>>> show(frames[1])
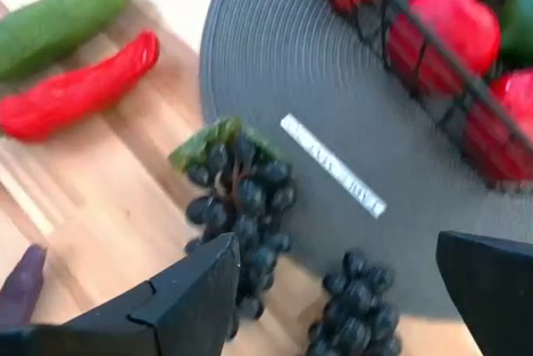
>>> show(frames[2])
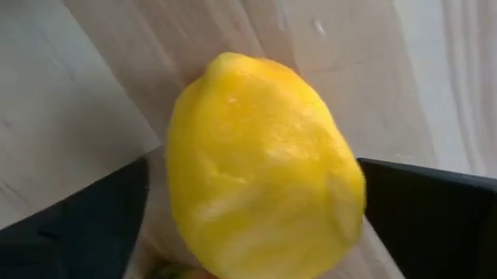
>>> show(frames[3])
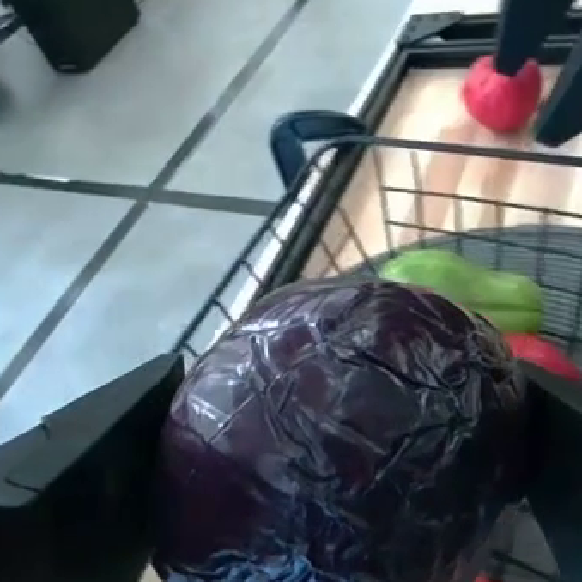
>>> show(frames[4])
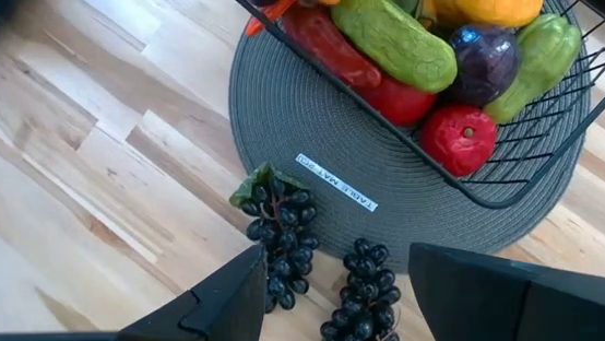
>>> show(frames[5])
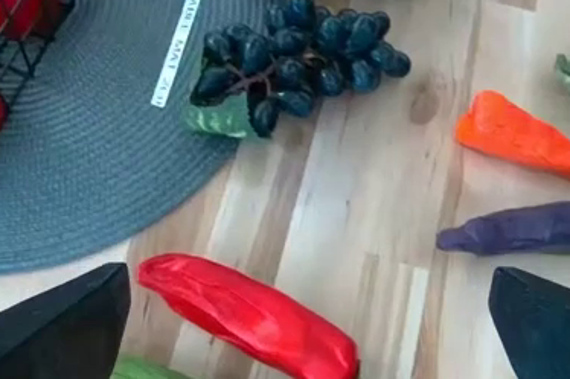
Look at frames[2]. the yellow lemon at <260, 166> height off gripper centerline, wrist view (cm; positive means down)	-1.9
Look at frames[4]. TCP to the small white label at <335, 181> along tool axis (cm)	26.3
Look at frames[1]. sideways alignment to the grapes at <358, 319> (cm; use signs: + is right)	1.8
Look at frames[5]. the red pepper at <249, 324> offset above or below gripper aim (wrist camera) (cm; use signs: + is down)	9.0
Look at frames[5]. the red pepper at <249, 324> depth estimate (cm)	25.3
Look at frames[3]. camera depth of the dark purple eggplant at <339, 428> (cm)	7.3
